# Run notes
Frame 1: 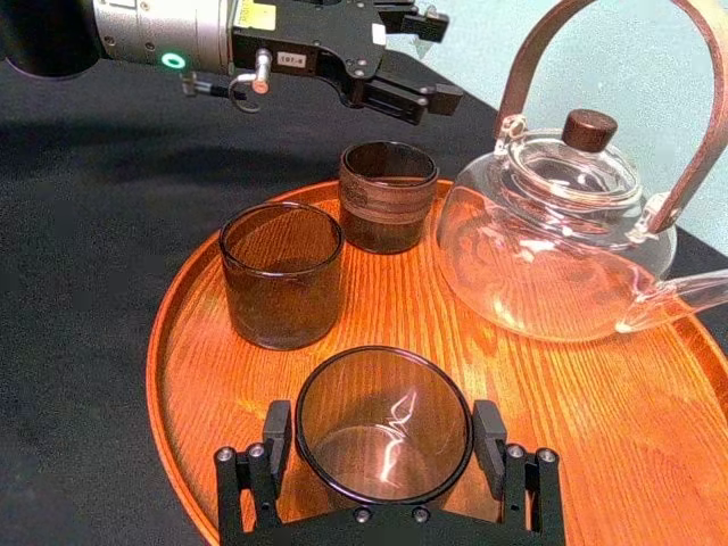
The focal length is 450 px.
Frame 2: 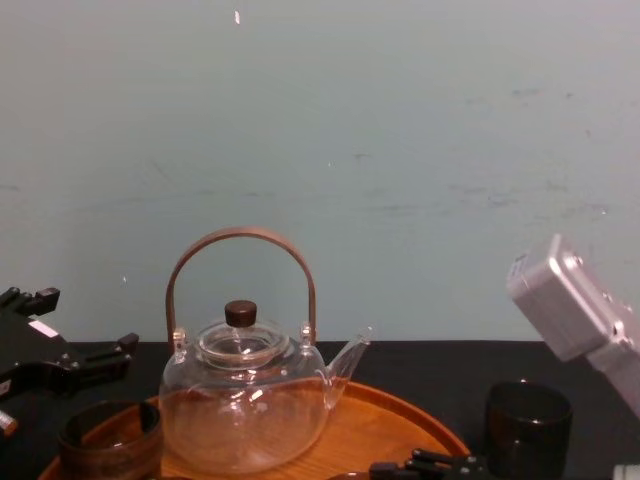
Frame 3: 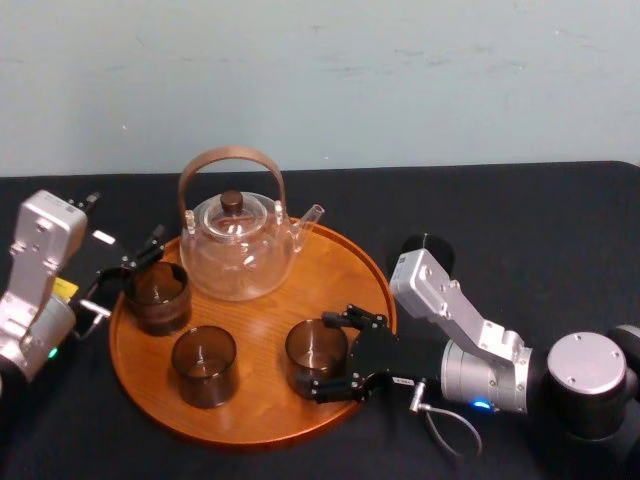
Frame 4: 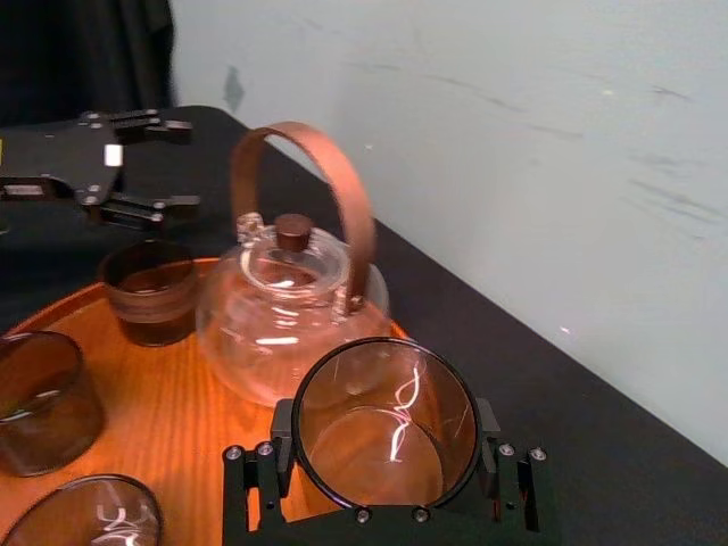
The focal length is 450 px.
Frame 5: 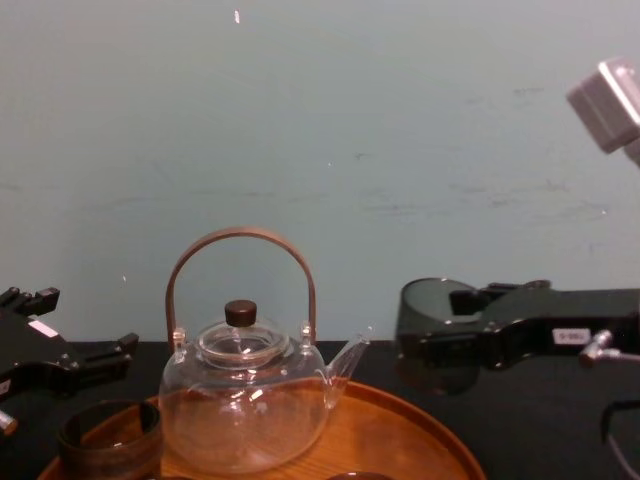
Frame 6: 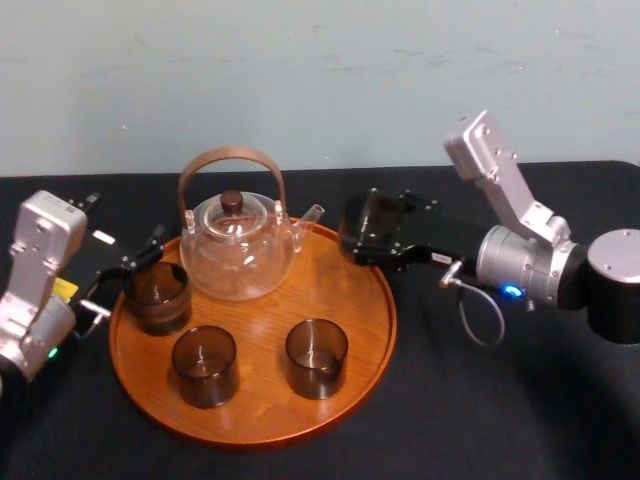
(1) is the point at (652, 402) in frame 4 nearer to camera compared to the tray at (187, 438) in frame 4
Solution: no
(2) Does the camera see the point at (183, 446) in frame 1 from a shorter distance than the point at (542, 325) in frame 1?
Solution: yes
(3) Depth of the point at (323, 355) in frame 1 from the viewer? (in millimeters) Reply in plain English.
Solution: Roughly 259mm.
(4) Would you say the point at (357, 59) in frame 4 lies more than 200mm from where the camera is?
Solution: yes
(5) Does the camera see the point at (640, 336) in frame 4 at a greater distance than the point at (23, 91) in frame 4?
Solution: no
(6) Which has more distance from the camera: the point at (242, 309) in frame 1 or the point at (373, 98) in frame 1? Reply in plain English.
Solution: The point at (373, 98) in frame 1 is the more distant one.
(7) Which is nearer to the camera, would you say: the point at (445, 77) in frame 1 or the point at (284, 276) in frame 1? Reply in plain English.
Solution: The point at (284, 276) in frame 1 sits closer.
